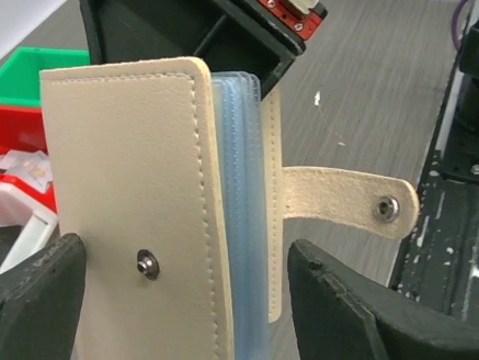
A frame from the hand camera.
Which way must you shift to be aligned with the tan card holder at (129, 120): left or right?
left
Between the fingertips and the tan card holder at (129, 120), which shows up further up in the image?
the tan card holder at (129, 120)
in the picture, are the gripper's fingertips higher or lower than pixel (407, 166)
lower
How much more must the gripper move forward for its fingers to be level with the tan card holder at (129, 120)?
about 1.0 cm
